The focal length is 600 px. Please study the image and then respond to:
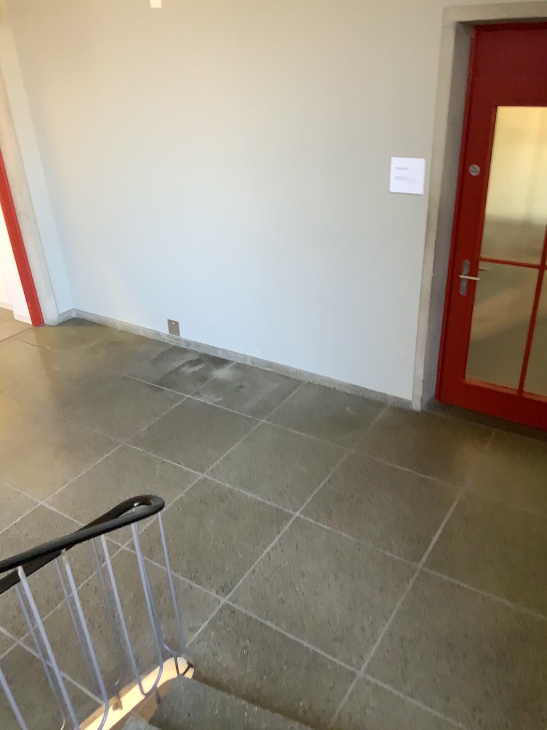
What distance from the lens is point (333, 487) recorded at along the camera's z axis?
360 cm

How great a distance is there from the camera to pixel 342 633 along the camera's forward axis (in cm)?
273

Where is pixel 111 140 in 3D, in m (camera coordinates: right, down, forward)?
(-1.29, -1.74, 4.86)

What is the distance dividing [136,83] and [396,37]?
2030mm

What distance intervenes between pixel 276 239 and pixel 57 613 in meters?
2.74

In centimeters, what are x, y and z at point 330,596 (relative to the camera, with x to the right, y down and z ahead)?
(28, 115, 292)

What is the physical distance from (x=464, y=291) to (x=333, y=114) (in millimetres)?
1393

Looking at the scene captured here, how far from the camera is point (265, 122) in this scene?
3992 mm

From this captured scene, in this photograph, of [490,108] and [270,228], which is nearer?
[490,108]

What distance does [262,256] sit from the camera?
4488mm

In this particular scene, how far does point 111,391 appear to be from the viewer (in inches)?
186

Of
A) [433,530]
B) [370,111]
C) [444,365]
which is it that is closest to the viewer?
[433,530]

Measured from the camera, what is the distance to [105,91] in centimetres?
468

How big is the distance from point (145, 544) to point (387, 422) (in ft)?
6.09

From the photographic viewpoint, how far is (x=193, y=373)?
489 centimetres

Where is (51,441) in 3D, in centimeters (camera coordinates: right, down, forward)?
(-151, 58, 414)

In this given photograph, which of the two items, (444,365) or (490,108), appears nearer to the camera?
(490,108)

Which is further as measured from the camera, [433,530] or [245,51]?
[245,51]

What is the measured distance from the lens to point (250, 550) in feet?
10.5

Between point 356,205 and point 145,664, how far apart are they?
2.84 metres

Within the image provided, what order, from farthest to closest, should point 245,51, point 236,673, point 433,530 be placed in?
point 245,51
point 433,530
point 236,673

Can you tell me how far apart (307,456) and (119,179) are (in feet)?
9.15

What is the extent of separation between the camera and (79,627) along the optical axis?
75.1 inches
